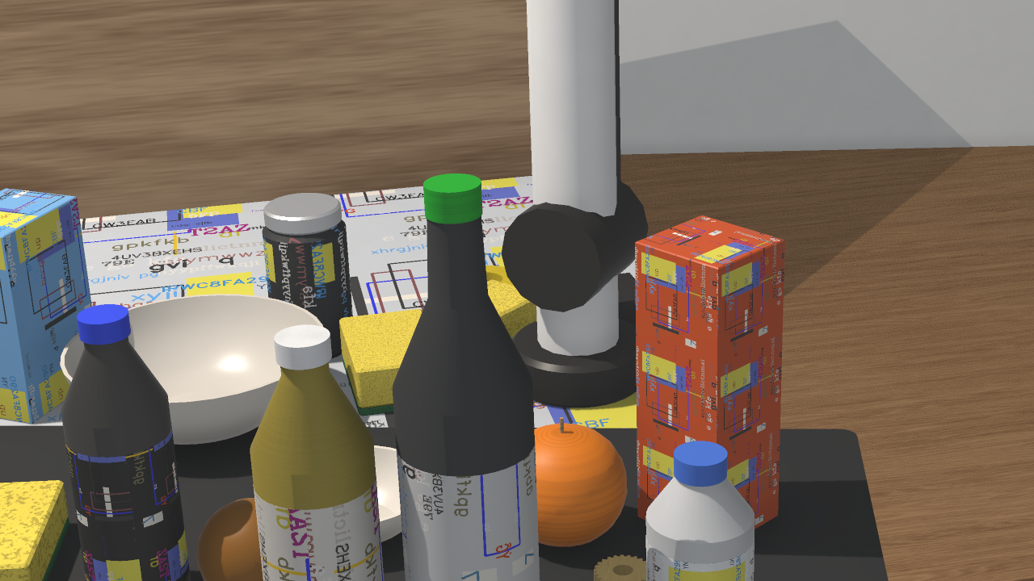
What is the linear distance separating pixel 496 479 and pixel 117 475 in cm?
25.1

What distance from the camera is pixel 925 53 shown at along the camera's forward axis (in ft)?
15.243

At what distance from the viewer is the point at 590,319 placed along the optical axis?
1.336m

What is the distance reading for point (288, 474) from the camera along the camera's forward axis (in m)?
0.946

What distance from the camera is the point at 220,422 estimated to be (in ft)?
4.130

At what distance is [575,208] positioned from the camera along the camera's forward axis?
130.0 cm

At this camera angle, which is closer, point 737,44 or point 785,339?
point 785,339

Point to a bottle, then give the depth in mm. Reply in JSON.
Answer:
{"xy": [314, 472], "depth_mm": 945}

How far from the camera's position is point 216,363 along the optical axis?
55.30 inches

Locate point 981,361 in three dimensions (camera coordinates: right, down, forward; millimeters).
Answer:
(919, 140, 3515)

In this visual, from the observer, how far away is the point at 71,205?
1363 millimetres

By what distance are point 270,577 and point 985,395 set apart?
102.41 inches

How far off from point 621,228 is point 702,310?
0.807ft

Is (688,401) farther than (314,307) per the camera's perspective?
No

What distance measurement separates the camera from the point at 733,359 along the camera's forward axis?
1101 millimetres

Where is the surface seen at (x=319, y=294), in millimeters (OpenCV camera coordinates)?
(-157, 4, 1409)

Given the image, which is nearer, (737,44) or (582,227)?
(582,227)

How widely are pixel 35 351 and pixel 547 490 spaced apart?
0.452 m
